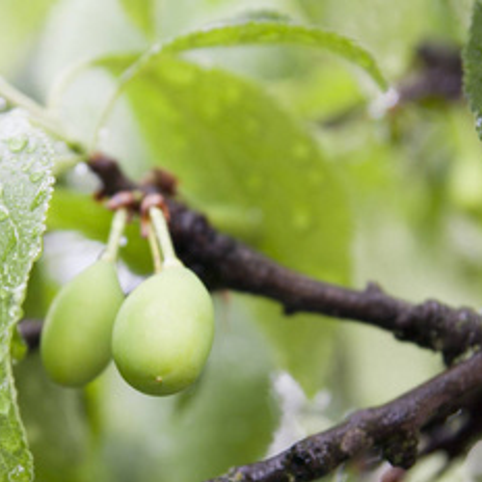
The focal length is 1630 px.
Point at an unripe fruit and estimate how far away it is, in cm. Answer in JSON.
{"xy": [165, 333], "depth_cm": 24.3}
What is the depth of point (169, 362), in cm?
24.4
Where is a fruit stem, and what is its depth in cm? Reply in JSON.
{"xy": [163, 239], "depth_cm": 26.5}
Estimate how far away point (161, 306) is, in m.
0.244
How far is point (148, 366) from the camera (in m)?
0.244
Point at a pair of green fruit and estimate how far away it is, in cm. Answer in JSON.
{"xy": [131, 327], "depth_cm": 24.6}
